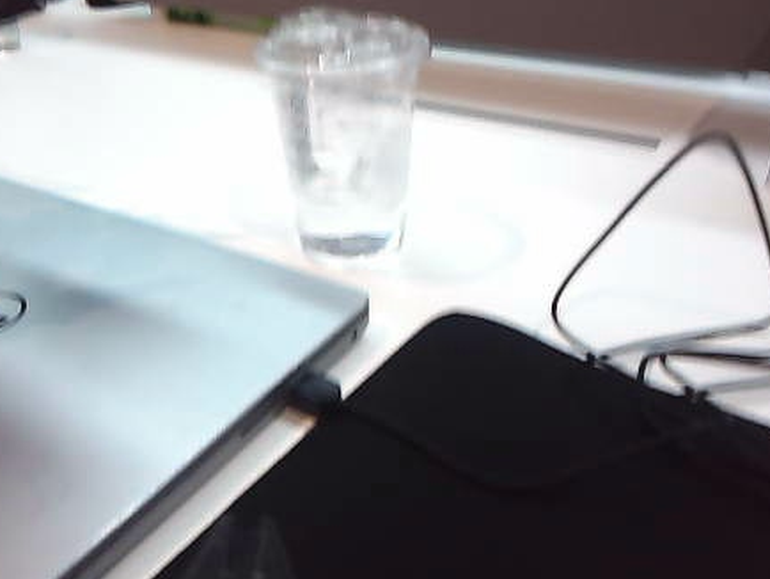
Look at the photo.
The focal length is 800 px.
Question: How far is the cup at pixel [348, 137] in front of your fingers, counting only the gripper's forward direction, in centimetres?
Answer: 32.5 cm.

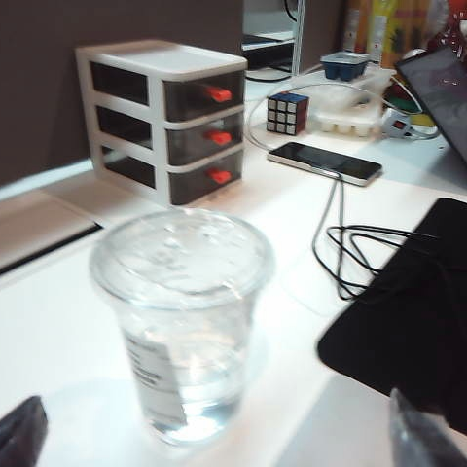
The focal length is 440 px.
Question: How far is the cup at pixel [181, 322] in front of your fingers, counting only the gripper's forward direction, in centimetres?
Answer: 9.4 cm.

